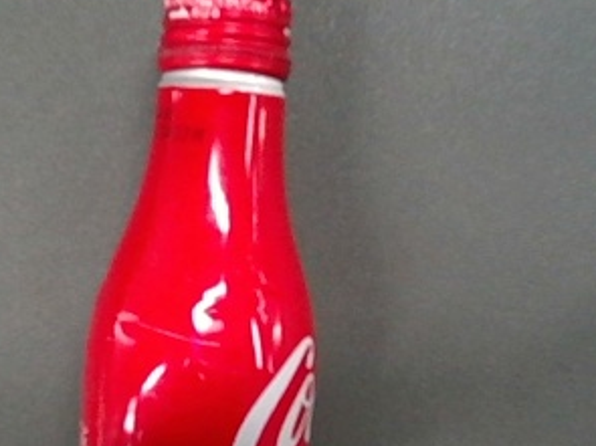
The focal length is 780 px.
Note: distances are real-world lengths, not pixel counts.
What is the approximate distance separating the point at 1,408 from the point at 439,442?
11.7 cm

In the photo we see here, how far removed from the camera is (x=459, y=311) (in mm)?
203

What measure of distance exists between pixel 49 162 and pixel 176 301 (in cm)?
6.8

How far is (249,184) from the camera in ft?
0.518

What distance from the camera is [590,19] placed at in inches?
7.81

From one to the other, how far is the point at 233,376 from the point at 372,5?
3.93 inches

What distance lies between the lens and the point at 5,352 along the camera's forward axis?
0.198 m

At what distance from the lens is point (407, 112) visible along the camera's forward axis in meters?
0.199

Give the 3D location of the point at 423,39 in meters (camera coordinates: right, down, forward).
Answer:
(0.030, -0.044, 0.197)

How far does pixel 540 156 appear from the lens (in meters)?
0.200

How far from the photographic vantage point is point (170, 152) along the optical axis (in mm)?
160

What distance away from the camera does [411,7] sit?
19.7cm

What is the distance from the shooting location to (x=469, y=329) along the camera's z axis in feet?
0.666

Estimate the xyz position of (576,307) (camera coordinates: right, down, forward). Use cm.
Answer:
(7.0, 2.2, 20.3)

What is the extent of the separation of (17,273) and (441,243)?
0.359 feet

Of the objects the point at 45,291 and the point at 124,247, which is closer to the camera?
the point at 124,247

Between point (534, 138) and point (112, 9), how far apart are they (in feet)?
0.356

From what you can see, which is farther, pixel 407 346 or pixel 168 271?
pixel 407 346

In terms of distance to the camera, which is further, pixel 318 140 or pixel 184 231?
pixel 318 140

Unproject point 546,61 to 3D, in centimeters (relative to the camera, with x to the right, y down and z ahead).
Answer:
(5.9, -3.8, 19.9)
